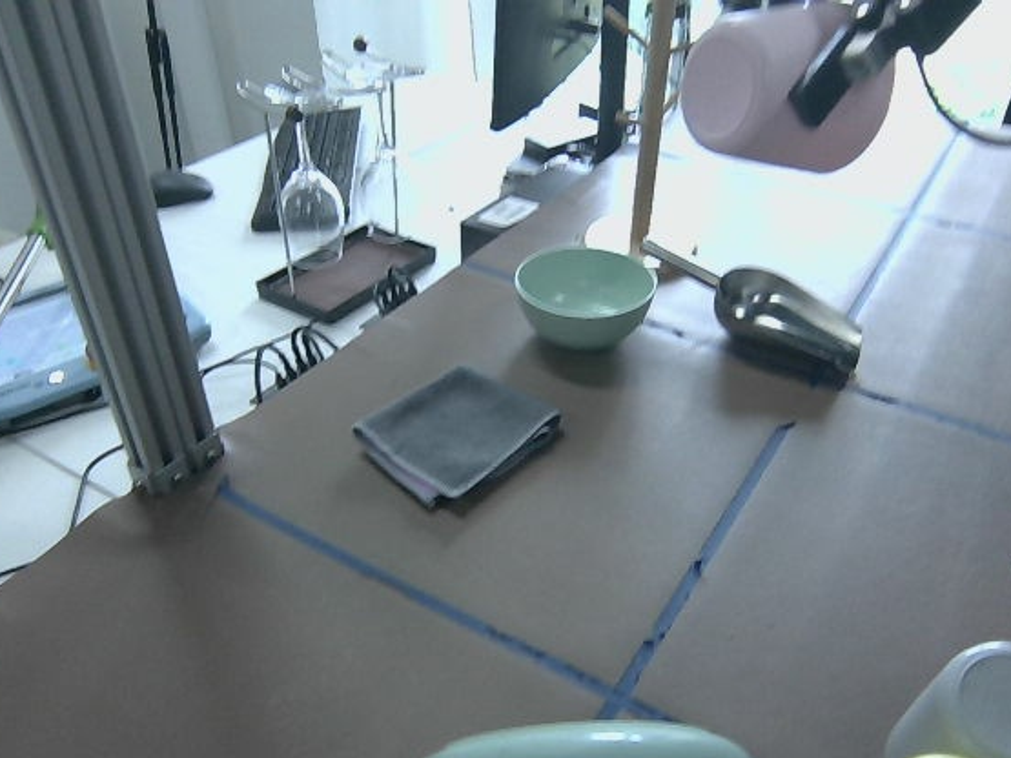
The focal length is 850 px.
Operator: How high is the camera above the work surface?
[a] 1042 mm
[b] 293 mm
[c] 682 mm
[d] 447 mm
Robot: d
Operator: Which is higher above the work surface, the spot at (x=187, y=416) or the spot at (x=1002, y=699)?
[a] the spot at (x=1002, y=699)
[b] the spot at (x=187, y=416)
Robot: a
